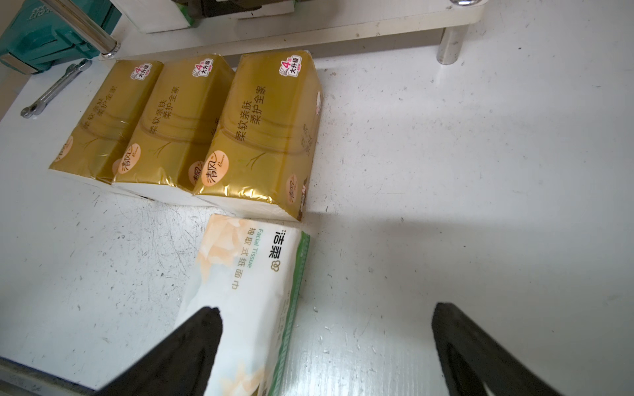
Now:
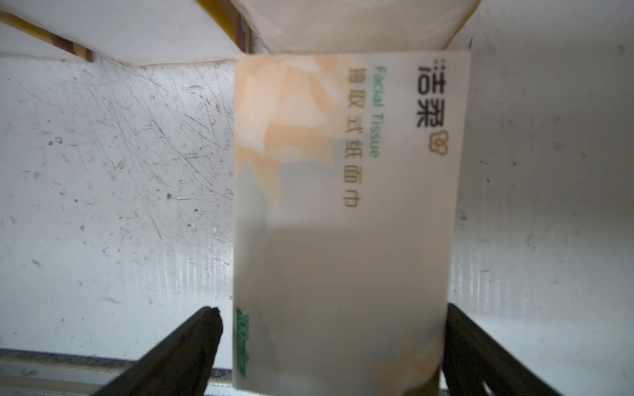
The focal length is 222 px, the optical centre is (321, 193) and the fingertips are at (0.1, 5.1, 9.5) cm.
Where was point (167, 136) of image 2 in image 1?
[173, 240]
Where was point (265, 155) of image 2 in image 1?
[207, 259]
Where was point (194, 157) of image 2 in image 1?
[182, 253]
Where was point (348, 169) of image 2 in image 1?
[237, 270]
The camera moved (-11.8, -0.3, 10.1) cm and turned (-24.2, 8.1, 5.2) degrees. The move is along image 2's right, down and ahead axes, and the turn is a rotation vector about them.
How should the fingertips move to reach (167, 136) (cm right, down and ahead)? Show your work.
Match in image 1: (173, 240)
Lens distortion: small, but non-square pixels can throw off triangulation
Depth ≈ 14.7 cm
Right of the camera ≈ -10.3 cm
Down from the camera ≈ -3.6 cm
From the fingertips = (right, down, depth) − fingertips = (-10.3, -3.6, 14.7) − (0.1, 5.1, 9.5) = (-10.4, -8.7, 5.2) cm
Would closing now pinch that exact spot? no
